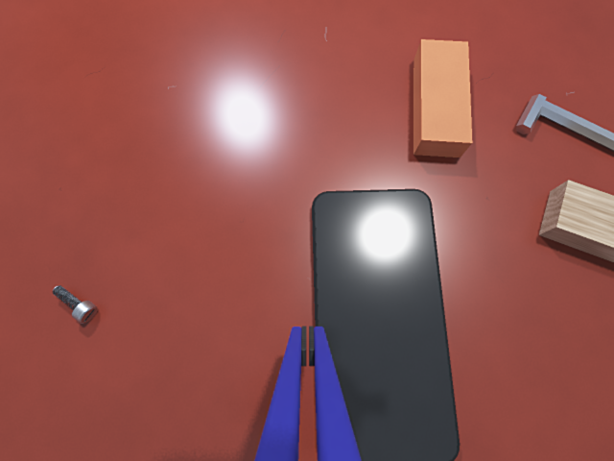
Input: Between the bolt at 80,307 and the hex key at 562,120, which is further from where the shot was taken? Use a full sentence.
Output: Of the hex key at 562,120 and the bolt at 80,307, the one sitting further away is the hex key.
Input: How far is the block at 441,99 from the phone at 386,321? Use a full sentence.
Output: The straight-line distance between the block at 441,99 and the phone at 386,321 is 133 mm.
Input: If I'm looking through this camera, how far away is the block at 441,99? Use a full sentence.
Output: The depth of the block at 441,99 is 230 mm.
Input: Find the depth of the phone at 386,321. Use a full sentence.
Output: Seen from the camera, the phone at 386,321 lies at a depth of 206 mm.
